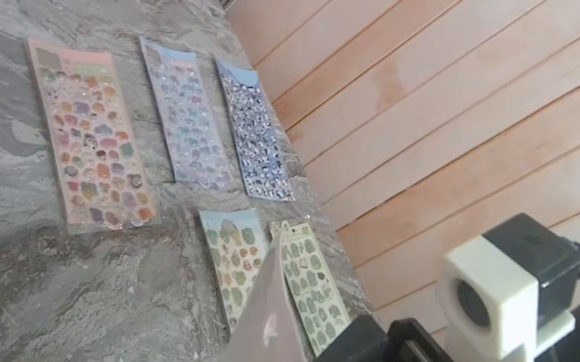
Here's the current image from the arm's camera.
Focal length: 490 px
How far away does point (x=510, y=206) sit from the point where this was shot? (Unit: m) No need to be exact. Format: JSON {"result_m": 0.69}
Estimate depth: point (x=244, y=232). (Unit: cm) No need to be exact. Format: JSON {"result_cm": 60}
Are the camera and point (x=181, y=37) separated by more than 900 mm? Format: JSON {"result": false}
